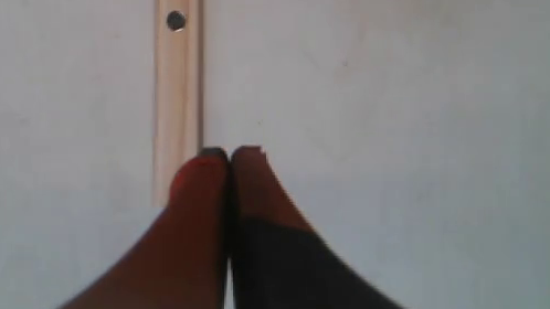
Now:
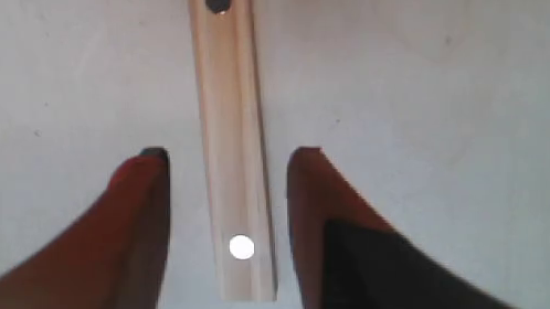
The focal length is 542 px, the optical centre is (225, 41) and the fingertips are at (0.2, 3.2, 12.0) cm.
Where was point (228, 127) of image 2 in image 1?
[175, 121]
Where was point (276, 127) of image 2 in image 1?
[212, 126]
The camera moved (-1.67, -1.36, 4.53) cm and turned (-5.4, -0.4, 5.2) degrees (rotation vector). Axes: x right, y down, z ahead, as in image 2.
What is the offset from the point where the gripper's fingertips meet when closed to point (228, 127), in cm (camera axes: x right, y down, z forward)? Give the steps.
Match in image 1: (175, 121)
Lens distortion: small
With the camera's turn undone = (175, 121) rotated by (5.4, 0.4, -5.2) degrees = (184, 73)
Parallax in y = 73 − 127 = -54 px
Pixels from centre = 73 − 41 = 32 px
Depth = (focal length × move down − pixels from centre × move ahead) / parallax = (542 × (-1.36) − 32 × 4.53) / (-54) = (-737.12 − 144.96) / (-54) = -882.08 / (-54) = 16.3 cm
Right of the camera = (x − centre x) × depth / focal length = (228 − 225) × 16.3 / 542 = 0.1 cm
Down from the camera = (y − centre y) × depth / focal length = (127 − 41) × 16.3 / 542 = 2.6 cm
From the fingertips = (right, down, depth) − fingertips = (0.1, 2.6, 16.3) − (0.2, 3.2, 12.0) = (-0.1, -0.6, 4.3) cm
Would closing now pinch that exact spot? no
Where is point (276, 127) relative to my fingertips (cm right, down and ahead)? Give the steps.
Match in image 1: (212, 126)
Lens distortion: small
With the camera's turn undone = (212, 126) rotated by (5.4, 0.4, -5.2) degrees = (221, 75)
Parallax in x = 221 − 276 = -55 px
Pixels from centre = 221 − 225 = -4 px
Depth = (focal length × move right − pixels from centre × move ahead) / parallax = (542 × (-1.67) − (-4) × 4.53) / (-55) = (-905.14 − (-18.12)) / (-55) = -887.02 / (-55) = 16.1 cm
Right of the camera = (x − centre x) × depth / focal length = (276 − 225) × 16.1 / 542 = 1.5 cm
Down from the camera = (y − centre y) × depth / focal length = (127 − 41) × 16.1 / 542 = 2.6 cm
From the fingertips = (right, down, depth) − fingertips = (1.5, 2.6, 16.1) − (0.2, 3.2, 12.0) = (1.3, -0.6, 4.1) cm
Would closing now pinch that exact spot? no
